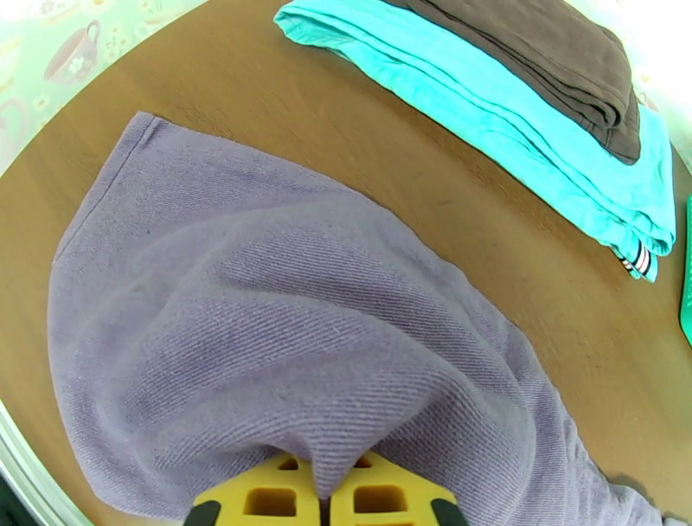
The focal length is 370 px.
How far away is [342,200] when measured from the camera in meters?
0.20

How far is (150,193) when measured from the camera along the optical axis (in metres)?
0.19

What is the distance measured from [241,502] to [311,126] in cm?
20.5

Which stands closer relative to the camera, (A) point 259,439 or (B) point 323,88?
(A) point 259,439

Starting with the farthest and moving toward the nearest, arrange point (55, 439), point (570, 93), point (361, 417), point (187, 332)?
point (570, 93)
point (55, 439)
point (187, 332)
point (361, 417)

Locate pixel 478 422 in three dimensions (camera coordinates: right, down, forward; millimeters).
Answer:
(39, 39, 84)

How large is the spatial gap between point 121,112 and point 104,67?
0.413 ft

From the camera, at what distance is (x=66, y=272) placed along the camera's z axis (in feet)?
0.55

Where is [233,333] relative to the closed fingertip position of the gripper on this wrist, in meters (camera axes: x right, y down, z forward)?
(-0.032, -0.030, 0.017)

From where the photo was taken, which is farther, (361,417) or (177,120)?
(177,120)

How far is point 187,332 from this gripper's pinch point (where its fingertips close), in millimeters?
60

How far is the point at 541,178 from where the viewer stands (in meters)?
0.20

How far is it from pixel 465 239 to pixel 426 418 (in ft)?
0.49

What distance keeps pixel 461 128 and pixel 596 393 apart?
209mm

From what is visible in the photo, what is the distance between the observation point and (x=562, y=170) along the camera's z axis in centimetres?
20.1

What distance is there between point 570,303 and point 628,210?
0.283 feet

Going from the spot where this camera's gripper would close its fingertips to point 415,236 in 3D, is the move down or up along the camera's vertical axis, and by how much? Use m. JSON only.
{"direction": "up", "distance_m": 0.069}

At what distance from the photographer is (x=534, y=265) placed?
210mm

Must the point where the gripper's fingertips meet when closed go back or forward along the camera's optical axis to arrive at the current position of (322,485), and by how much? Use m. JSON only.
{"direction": "back", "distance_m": 0.025}

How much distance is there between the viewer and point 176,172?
19.2 cm

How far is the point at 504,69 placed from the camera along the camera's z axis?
21.6cm

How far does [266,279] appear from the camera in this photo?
127mm

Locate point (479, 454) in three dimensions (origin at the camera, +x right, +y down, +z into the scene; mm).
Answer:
(40, 48, 82)

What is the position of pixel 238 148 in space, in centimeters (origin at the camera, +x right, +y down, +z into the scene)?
(-5.4, -7.3, 20.0)

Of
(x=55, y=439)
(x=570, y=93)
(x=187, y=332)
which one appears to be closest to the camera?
(x=187, y=332)

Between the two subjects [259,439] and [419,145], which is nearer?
[259,439]

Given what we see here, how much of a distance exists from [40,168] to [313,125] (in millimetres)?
203
